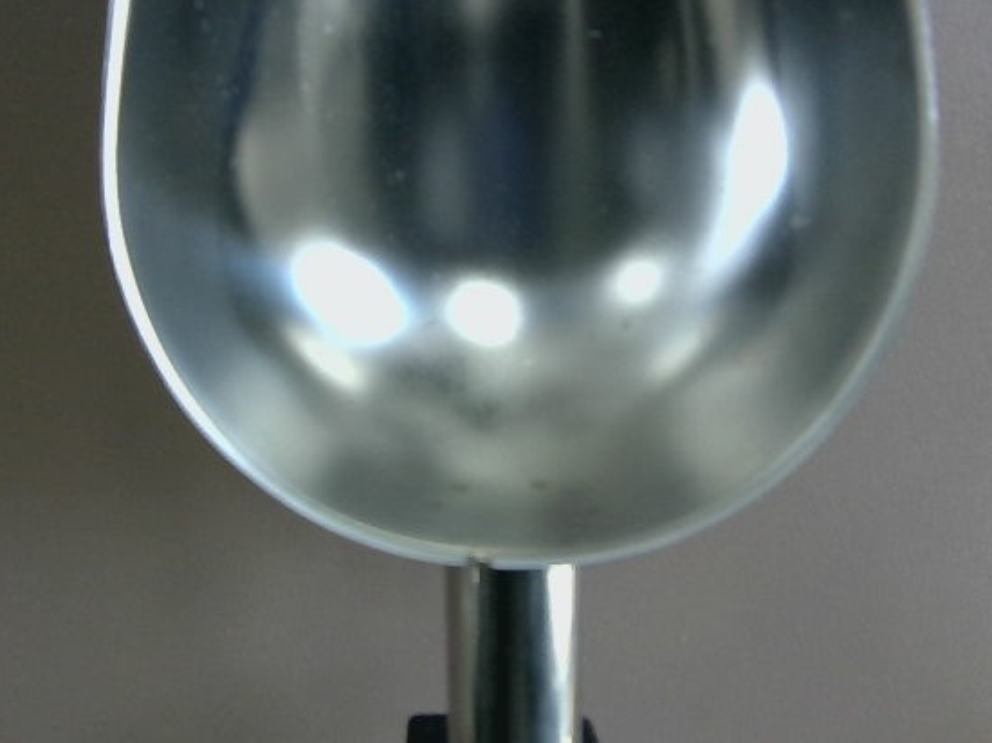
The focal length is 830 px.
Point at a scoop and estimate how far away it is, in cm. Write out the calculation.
Pixel: (520, 192)
Edges: (130, 310), (899, 310)
Size in the image = 899 − 130 = 769 px
Physical size ≈ 10.7 cm
Depth = focal length × physical size ÷ size in the image = 830 × 10.7 ÷ 769 = 11.5 cm
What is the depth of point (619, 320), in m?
0.119
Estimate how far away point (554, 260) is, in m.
0.121
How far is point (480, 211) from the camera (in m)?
0.121
